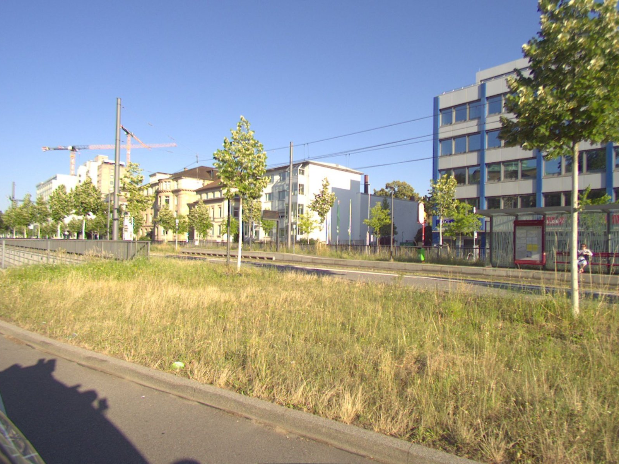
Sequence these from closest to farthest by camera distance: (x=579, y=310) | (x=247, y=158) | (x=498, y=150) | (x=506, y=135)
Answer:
(x=579, y=310) → (x=506, y=135) → (x=247, y=158) → (x=498, y=150)

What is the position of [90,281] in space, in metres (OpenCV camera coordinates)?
(-6.77, 1.49, 11.85)

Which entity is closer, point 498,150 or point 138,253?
point 138,253

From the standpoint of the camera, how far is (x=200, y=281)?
11.5 meters

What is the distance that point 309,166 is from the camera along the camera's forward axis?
58.9m

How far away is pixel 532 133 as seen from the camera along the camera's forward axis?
240 inches

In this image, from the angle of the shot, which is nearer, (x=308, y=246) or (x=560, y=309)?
(x=560, y=309)

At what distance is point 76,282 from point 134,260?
579cm

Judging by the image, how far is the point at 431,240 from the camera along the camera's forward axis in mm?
45313

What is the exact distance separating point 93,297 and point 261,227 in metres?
58.1

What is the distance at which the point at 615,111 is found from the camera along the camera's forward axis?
17.8ft

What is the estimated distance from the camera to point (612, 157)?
31752mm

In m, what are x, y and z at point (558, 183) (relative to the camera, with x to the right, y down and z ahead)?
(22.03, -4.19, 34.51)

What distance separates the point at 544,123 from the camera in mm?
6007

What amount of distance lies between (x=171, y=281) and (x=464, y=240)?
35.3 metres

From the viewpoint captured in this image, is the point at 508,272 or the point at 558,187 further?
the point at 558,187

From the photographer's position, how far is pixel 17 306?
7.73 metres

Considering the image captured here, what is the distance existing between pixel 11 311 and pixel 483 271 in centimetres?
1673

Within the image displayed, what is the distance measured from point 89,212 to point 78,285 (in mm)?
20390

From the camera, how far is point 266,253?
115 ft

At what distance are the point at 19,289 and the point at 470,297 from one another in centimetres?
1109

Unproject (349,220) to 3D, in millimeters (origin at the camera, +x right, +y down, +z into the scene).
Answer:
(5757, -1549, 56566)

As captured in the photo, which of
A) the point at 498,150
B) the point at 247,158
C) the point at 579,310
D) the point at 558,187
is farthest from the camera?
the point at 498,150
